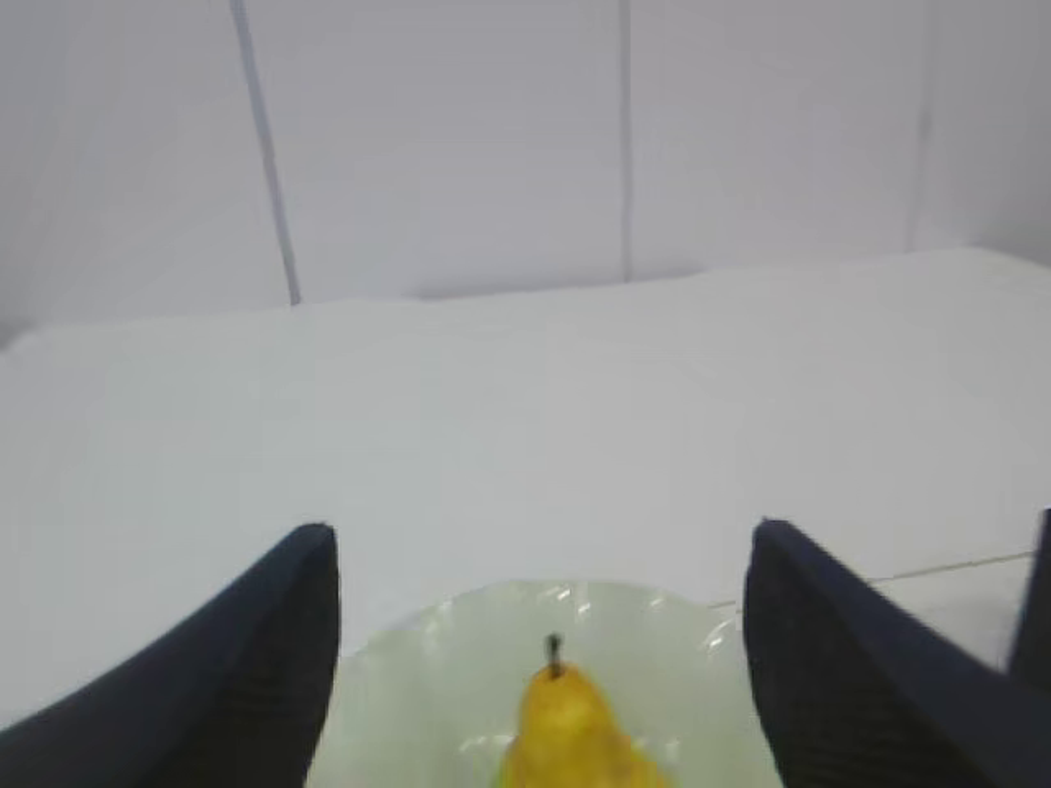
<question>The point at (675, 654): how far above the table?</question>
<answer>2.5 centimetres</answer>
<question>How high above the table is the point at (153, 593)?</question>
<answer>0.0 centimetres</answer>
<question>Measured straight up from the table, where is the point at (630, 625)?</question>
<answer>3.1 centimetres</answer>
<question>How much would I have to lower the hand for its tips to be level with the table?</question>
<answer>20.8 centimetres</answer>
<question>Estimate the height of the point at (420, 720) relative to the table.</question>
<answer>2.7 centimetres</answer>
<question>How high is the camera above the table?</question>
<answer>28.7 centimetres</answer>
